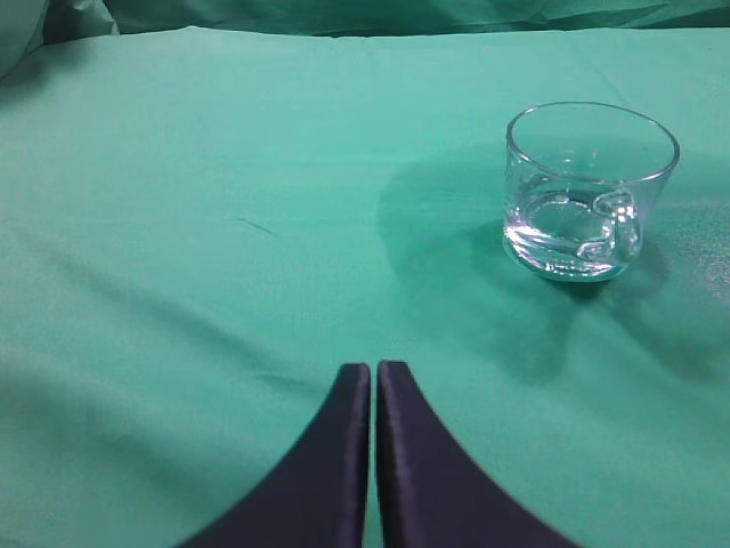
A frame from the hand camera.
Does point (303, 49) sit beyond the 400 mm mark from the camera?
yes

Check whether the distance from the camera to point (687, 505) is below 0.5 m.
yes

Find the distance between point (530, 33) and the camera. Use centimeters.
59.6 cm

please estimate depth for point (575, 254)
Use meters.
0.307 m

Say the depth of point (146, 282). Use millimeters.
336 mm

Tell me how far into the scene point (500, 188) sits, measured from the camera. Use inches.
15.6 in

